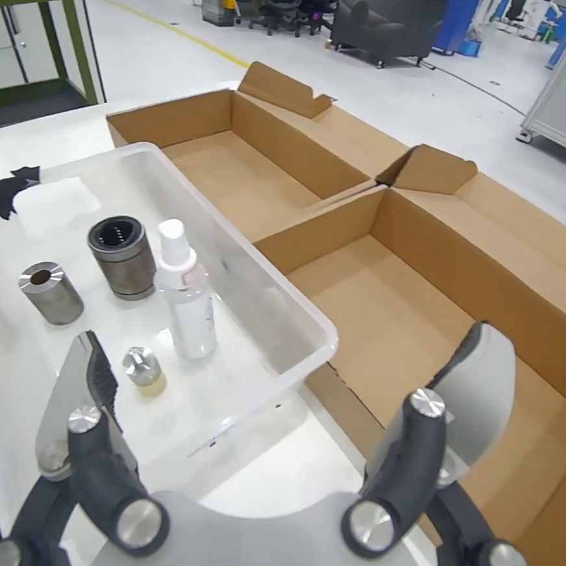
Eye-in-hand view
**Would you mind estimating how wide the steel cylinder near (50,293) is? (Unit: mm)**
38

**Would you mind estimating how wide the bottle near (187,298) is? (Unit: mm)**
33

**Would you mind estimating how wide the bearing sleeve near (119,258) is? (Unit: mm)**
47

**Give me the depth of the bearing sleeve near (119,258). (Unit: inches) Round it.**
11

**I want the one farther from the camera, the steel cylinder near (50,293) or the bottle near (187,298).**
steel cylinder

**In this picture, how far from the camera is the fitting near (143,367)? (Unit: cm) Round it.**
24

